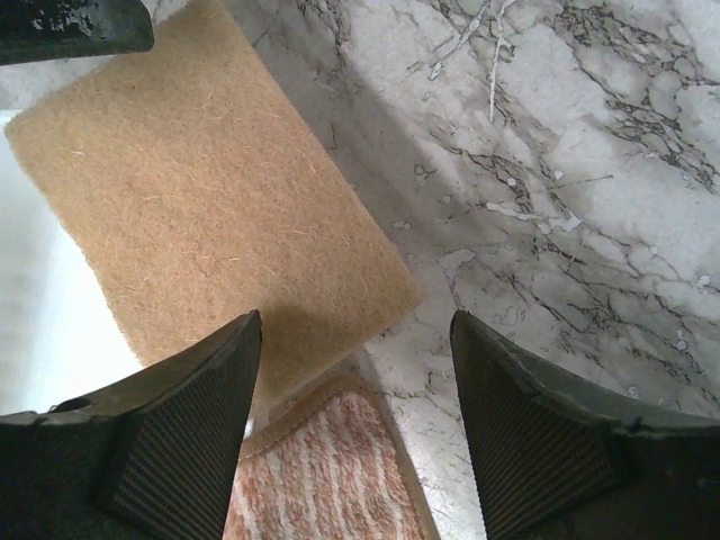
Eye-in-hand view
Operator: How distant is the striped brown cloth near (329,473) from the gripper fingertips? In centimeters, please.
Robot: around 7.6 cm
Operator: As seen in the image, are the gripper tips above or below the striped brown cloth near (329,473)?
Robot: above
